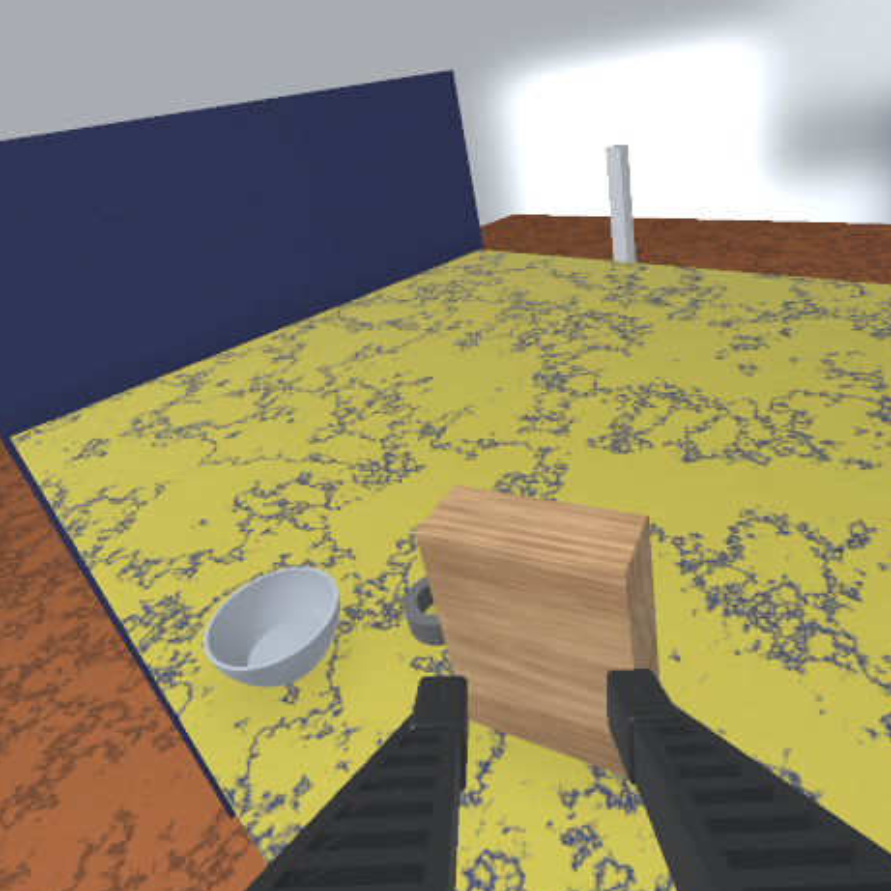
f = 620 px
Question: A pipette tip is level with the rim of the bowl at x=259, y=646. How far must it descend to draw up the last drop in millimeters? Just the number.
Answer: 34

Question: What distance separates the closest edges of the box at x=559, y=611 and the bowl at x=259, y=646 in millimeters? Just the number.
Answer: 98

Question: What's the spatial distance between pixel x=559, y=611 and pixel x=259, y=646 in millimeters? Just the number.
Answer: 259

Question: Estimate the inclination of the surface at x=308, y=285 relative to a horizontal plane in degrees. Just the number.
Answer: 90

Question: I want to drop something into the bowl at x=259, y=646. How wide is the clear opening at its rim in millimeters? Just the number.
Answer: 83

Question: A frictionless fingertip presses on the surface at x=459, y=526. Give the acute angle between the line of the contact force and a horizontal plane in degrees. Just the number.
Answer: 90

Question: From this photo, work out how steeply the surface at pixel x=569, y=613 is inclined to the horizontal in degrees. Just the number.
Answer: 90

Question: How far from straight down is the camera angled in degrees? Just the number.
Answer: 60

